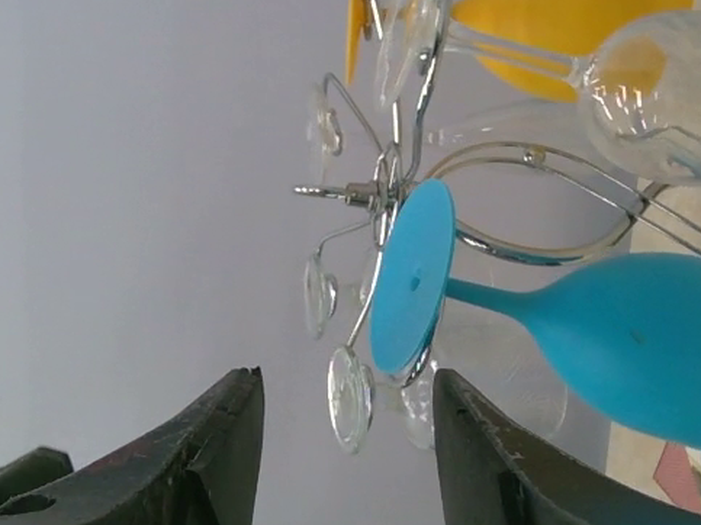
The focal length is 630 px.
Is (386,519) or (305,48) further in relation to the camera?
(386,519)

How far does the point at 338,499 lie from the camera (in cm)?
65.7

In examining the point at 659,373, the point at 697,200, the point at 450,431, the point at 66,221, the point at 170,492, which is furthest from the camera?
the point at 66,221

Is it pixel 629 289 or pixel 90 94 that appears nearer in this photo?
pixel 629 289

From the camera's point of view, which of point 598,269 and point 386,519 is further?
point 386,519

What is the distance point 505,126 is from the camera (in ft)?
2.155

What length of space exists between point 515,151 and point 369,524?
43.3 centimetres

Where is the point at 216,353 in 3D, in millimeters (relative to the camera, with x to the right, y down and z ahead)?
(-131, 90, 617)

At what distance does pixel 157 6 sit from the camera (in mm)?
578

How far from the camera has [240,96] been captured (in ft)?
1.965

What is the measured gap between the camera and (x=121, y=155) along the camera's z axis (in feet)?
1.913

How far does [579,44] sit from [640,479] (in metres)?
0.452

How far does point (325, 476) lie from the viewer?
0.652m

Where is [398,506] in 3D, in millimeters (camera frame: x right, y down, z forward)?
(52, 267, 672)

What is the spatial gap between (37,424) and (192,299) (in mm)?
187

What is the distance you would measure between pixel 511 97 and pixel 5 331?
54.4cm

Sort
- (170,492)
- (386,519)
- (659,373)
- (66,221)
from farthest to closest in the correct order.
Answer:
(386,519)
(66,221)
(659,373)
(170,492)

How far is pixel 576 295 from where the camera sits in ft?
0.802

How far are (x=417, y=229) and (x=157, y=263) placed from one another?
0.414 meters

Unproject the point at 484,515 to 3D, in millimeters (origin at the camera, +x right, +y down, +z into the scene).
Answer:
(19, 37, 89)

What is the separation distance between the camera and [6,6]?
1.824 ft

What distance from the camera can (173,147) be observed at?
591 millimetres

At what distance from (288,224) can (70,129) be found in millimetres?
213
